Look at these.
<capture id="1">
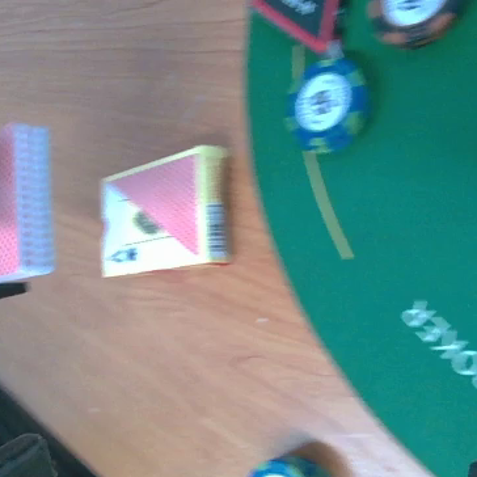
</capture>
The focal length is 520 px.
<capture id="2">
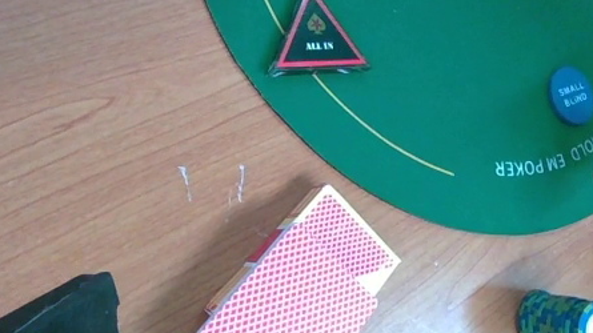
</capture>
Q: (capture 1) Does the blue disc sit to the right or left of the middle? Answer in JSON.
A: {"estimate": "right"}
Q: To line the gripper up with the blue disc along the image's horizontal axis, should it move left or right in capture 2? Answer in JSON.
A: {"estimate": "right"}
